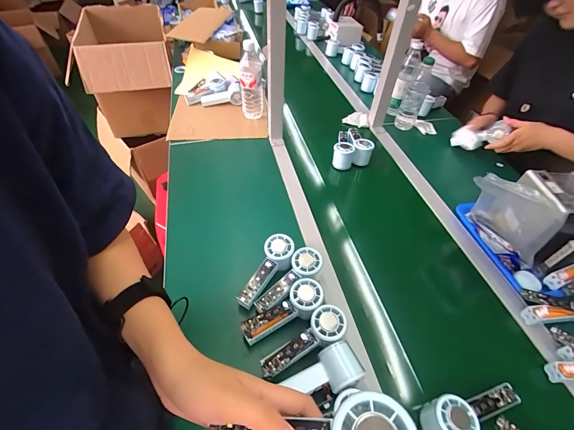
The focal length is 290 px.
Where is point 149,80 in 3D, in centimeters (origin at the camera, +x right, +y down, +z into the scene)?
(-54.4, -52.8, 114.6)

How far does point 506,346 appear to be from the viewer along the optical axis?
1.835 ft

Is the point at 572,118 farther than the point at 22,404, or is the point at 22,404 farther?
the point at 572,118

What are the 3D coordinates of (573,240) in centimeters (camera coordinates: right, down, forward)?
(55.6, 4.9, 56.4)

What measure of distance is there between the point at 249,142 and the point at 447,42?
4.189ft

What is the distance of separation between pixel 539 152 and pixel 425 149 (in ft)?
0.94

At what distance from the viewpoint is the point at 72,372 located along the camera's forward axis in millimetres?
206

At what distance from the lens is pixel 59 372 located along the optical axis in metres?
0.20

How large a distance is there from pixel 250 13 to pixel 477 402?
76.97 inches

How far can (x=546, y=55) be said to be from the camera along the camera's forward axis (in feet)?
2.75

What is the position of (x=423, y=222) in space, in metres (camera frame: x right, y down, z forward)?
(0.377, 0.019, 0.800)

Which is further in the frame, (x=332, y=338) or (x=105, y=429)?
(x=332, y=338)

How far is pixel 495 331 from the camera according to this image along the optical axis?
0.58 meters

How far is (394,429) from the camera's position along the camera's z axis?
0.20 m

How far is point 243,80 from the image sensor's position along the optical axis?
84.6 centimetres

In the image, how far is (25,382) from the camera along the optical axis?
0.18 metres

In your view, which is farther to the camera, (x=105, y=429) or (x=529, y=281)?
(x=529, y=281)

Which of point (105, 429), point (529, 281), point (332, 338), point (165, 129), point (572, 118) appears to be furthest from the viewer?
point (165, 129)

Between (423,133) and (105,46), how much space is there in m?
1.20

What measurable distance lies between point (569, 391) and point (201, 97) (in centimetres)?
111.4

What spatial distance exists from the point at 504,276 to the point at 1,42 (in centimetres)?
75.7

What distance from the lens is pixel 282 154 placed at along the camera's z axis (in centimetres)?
84.5

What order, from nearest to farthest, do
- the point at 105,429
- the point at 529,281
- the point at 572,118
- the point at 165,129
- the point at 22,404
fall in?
the point at 22,404
the point at 105,429
the point at 529,281
the point at 572,118
the point at 165,129
